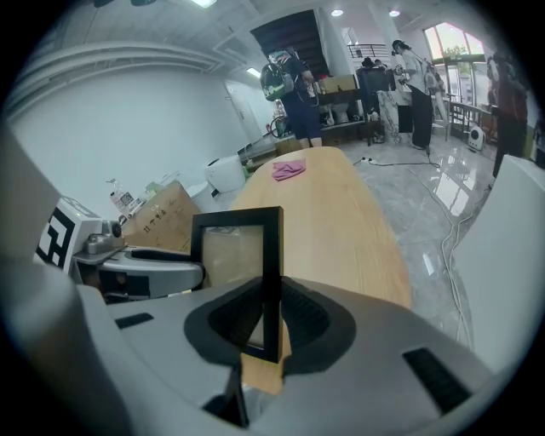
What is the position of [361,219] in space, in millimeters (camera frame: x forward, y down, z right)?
(244, 6, 193)

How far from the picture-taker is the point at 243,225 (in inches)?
4.64

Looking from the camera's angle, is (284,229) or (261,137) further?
(261,137)

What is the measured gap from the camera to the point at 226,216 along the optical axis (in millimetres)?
124

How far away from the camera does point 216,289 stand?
7.7cm

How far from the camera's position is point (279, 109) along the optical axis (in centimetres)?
524.7

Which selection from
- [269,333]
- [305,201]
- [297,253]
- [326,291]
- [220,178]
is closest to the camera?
[326,291]

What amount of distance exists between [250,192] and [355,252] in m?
0.45

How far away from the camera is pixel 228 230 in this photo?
0.12m

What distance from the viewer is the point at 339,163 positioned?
0.46 meters

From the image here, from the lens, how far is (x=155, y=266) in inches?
3.42

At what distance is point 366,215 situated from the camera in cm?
24.4

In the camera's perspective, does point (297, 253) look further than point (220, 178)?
No

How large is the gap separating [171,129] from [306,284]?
2304mm

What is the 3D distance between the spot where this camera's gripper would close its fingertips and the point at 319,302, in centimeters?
5.5

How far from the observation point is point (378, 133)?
58.69 inches

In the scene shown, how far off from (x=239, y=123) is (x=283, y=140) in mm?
1650

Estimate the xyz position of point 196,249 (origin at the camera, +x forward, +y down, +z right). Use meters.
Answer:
(0.132, 0.037, -0.086)

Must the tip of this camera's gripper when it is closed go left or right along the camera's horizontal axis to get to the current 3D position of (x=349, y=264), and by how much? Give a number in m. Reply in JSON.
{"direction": "right", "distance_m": 0.138}

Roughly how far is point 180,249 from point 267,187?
762 mm

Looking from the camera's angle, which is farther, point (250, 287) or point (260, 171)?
point (260, 171)

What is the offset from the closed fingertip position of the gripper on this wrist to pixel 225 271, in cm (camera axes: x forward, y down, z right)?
(1.2, 0.2, -3.9)

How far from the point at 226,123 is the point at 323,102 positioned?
2152 millimetres

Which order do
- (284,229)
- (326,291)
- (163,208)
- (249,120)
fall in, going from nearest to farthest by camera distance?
(326,291) → (284,229) → (163,208) → (249,120)

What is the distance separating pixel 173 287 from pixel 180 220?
0.90 m

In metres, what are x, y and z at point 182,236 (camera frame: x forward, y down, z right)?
(0.805, 0.140, -0.634)

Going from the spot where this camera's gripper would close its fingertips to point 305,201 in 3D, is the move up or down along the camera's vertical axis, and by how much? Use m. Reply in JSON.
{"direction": "up", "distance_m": 0.097}
